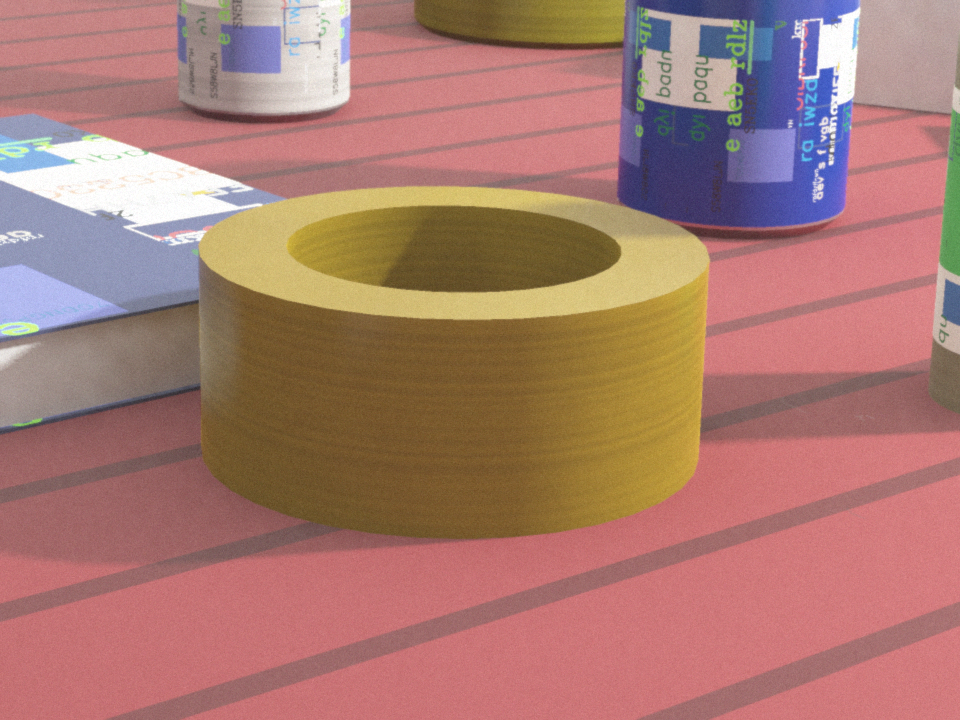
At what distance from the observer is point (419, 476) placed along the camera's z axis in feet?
1.57

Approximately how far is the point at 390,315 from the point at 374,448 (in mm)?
29

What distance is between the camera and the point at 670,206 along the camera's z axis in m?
0.72

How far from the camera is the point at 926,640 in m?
0.44

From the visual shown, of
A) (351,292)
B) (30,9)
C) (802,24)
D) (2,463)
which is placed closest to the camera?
(351,292)

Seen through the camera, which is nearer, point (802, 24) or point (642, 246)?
point (642, 246)

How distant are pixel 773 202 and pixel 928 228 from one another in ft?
0.19

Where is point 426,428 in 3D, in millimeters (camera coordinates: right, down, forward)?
(-11, 14, 477)

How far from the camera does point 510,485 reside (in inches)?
18.97

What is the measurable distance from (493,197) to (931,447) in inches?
4.80

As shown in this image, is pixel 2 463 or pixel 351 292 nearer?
pixel 351 292

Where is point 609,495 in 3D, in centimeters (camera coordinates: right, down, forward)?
(2.8, 2.9, 49.3)

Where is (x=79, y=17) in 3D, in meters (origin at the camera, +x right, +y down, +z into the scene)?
(-0.189, -0.162, 1.091)

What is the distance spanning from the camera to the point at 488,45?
104.4cm

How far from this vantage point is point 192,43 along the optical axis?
2.858 feet

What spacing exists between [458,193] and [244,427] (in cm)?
10.3

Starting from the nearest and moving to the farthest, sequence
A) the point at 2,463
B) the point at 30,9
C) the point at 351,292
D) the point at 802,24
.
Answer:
the point at 351,292 < the point at 2,463 < the point at 802,24 < the point at 30,9

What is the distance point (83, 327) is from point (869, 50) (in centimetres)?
46.7

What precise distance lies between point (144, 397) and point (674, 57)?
0.751ft

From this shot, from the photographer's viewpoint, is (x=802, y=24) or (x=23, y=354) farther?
(x=802, y=24)

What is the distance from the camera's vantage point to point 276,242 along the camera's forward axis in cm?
52.4

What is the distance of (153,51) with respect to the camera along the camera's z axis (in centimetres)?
101.1

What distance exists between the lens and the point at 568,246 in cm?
55.2
